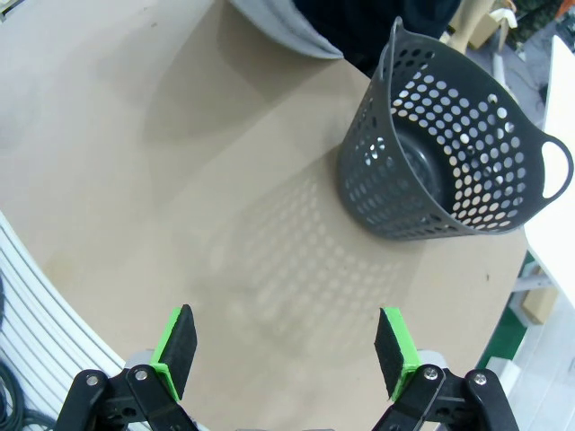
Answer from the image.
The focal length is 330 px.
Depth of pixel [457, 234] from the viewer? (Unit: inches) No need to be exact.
12 in.
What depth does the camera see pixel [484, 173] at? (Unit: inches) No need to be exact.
16 in.
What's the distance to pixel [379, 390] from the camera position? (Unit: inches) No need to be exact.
16 in.
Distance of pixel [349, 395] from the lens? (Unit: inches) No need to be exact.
16 in.
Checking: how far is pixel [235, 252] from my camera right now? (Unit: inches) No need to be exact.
16 in.
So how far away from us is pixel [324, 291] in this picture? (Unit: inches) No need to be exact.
17 in.
